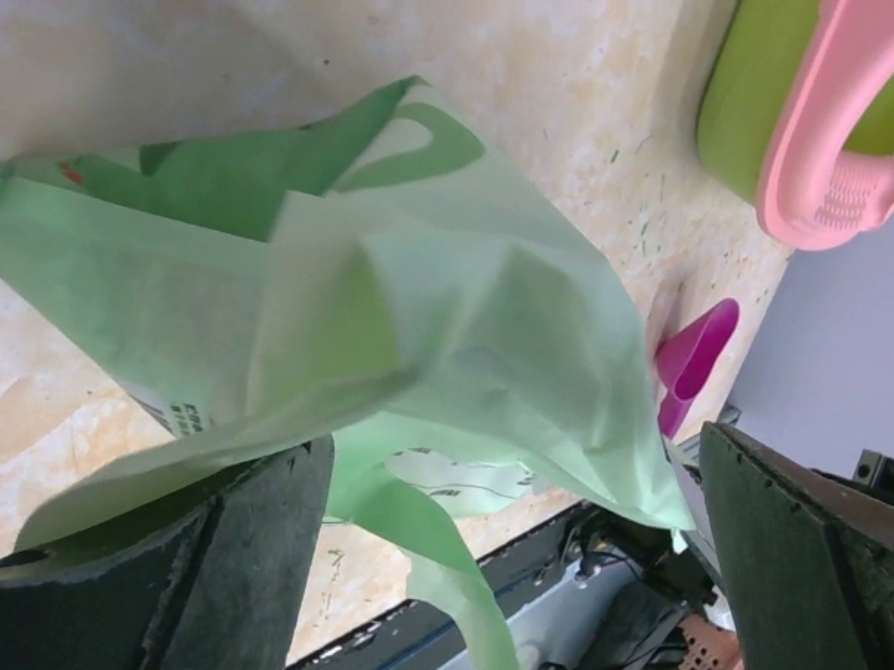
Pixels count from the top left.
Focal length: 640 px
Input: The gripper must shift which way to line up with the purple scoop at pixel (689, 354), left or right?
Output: It's right for the purple scoop at pixel (689, 354).
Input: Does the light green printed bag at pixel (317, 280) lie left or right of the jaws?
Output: Confirmed: left.
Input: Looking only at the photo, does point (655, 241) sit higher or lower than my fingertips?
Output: In the photo, point (655, 241) appears higher than the fingertips.
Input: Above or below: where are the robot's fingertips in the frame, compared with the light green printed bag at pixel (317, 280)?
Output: In the frame, the robot's fingertips are below the light green printed bag at pixel (317, 280).
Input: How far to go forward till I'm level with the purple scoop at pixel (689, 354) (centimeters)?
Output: The purple scoop at pixel (689, 354) is 28.7 centimeters ahead.
